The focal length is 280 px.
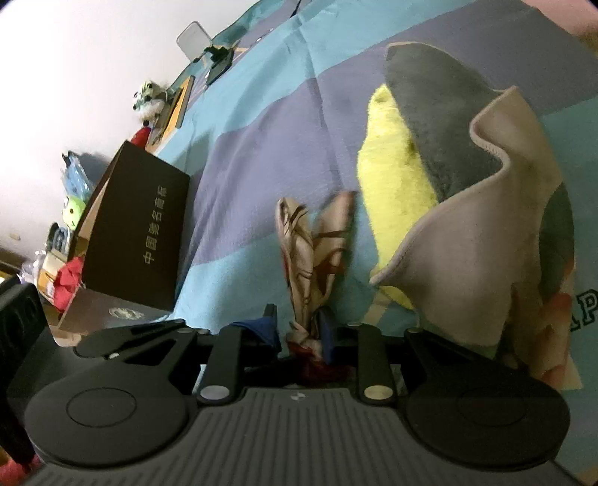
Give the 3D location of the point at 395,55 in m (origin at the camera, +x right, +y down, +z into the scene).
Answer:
(0.056, -0.110, 0.127)

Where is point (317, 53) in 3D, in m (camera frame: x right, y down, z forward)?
(0.020, -0.215, 0.258)

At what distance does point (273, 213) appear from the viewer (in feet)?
0.703

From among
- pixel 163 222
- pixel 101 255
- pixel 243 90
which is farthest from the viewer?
pixel 243 90

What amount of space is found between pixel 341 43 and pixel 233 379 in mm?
313

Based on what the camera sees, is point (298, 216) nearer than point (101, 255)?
Yes

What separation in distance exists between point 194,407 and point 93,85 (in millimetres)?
862

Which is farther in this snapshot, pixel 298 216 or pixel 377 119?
pixel 298 216

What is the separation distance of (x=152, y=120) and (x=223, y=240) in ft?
1.930

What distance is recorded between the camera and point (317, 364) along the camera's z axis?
0.118m

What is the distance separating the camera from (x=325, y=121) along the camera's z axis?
0.213m

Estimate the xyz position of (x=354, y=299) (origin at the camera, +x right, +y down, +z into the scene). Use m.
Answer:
(0.031, 0.030, 0.150)

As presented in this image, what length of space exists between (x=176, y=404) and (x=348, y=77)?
0.840ft

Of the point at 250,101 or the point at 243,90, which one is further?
the point at 243,90

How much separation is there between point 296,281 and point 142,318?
0.228 metres

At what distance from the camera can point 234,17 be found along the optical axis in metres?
0.461

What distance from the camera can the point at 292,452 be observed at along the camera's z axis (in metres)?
0.042

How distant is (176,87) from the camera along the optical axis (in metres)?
0.600

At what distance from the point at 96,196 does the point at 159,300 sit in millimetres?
270

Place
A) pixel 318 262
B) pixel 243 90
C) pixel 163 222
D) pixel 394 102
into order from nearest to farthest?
1. pixel 394 102
2. pixel 318 262
3. pixel 163 222
4. pixel 243 90

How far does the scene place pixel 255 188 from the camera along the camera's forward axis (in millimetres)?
240

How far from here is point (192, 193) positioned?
1.071 ft

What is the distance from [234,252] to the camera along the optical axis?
230mm
